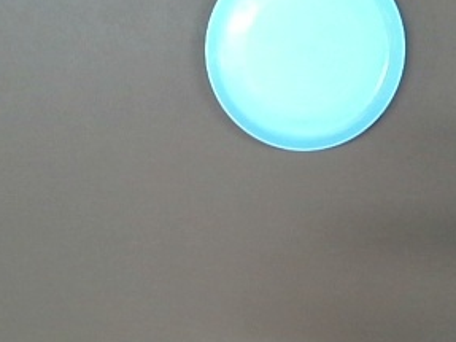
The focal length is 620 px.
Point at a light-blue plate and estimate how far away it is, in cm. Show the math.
Position in the image: (305, 42)
Edge pixels: (205, 49), (404, 49)
Size in the image = 404 − 205 = 199 px
Physical size ≈ 18.5 cm
Depth = focal length × physical size / size in the image = 620 × 18.5 / 199 = 57.6 cm
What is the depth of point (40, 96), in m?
0.61
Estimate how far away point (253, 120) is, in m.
0.60
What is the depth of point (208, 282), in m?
0.64
